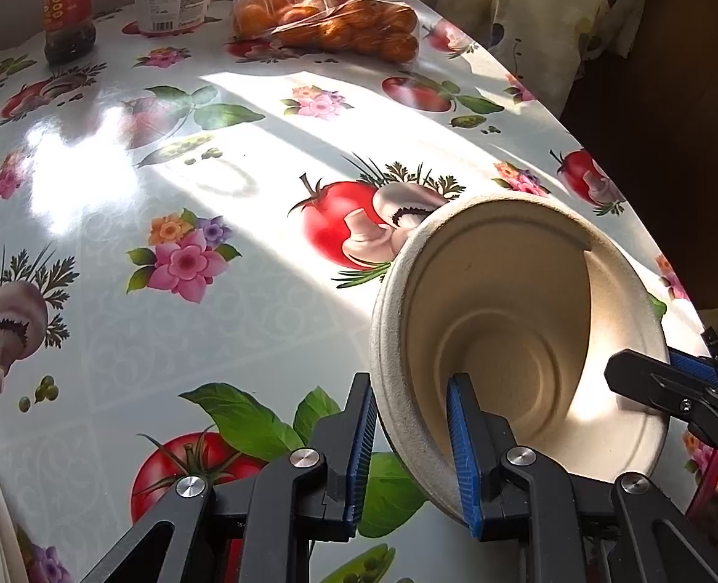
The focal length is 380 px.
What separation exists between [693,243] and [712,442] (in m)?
0.95

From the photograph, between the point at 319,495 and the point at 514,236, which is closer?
the point at 319,495

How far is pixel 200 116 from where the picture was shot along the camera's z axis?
237mm

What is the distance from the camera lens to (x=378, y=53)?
34.4cm

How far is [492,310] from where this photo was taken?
162 millimetres

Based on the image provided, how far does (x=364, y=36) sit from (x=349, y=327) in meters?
0.32

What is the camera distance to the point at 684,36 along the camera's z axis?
0.49m

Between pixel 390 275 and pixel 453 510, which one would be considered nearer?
pixel 453 510

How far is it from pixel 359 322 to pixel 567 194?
23.5cm

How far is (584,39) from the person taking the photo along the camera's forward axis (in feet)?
1.34

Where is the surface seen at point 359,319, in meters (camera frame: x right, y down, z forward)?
(0.000, 0.013, 0.178)

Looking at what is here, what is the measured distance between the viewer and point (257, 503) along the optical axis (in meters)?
0.07

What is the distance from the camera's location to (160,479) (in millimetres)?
120

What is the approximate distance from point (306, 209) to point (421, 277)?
0.10m

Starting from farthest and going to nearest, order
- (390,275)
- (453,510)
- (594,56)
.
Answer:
(594,56) > (390,275) > (453,510)

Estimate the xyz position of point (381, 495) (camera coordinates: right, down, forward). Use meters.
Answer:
(0.007, 0.082, 0.136)

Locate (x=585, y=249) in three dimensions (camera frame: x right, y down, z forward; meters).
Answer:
(0.102, -0.019, 0.148)

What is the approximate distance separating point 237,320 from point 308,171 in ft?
0.36

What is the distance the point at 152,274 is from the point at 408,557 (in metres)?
0.17

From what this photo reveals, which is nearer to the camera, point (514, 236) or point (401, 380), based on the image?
point (401, 380)

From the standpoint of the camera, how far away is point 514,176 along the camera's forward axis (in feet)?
0.91

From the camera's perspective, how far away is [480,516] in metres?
0.06

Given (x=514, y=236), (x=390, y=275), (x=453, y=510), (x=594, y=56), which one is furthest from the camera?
(x=594, y=56)
